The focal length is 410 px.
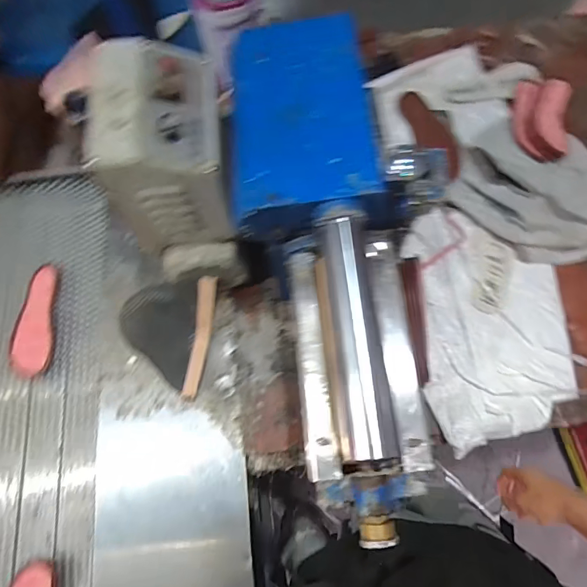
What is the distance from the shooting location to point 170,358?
78.2 centimetres

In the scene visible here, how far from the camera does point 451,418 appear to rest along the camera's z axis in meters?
0.682

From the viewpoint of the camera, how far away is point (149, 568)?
0.645 m

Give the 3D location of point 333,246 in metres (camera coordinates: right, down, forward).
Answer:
(0.044, -0.051, 0.457)

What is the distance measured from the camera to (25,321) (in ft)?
2.651

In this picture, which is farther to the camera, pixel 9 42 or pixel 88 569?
pixel 9 42

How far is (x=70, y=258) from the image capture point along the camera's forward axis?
86.8 cm

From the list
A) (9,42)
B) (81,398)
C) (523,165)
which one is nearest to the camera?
(81,398)

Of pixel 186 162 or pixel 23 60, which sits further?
pixel 23 60

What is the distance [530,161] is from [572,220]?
0.512 feet

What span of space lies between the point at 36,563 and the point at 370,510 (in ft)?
1.999

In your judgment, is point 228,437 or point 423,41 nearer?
point 228,437

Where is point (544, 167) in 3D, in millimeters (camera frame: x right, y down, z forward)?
(517, -259, 852)

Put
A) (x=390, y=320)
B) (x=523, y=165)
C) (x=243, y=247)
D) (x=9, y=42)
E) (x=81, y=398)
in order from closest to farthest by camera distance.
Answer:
(x=390, y=320) < (x=243, y=247) < (x=81, y=398) < (x=523, y=165) < (x=9, y=42)

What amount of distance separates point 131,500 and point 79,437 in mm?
163

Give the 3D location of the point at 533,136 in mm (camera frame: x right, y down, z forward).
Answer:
(498, -326, 859)

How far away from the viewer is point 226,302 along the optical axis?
30.69 inches

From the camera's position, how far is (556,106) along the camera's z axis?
0.883 m

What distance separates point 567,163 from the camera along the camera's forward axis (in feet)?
2.795

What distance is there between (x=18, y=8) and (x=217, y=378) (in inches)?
38.92

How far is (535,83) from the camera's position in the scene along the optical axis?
927 mm

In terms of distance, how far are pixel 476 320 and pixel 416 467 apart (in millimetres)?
390

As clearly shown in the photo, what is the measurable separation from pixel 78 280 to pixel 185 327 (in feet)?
0.842
